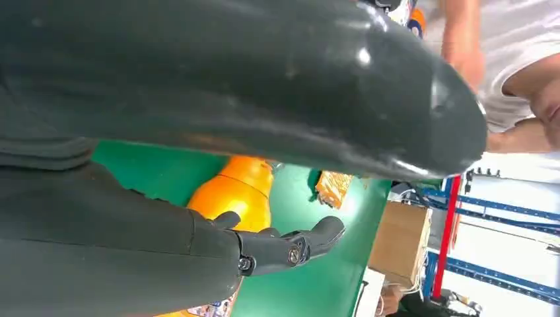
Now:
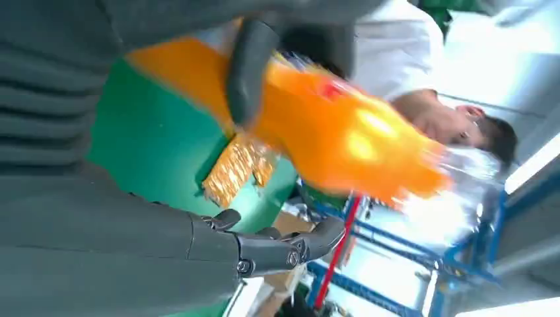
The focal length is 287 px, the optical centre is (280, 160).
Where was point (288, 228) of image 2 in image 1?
[400, 217]
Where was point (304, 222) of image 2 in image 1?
[416, 208]
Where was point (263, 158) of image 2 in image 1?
hidden
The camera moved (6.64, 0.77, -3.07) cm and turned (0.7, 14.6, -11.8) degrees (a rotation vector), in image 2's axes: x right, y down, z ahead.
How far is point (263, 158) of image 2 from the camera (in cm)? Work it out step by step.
Match in image 1: hidden, so can't triangulate
Estimated depth ≈ 71.8 cm
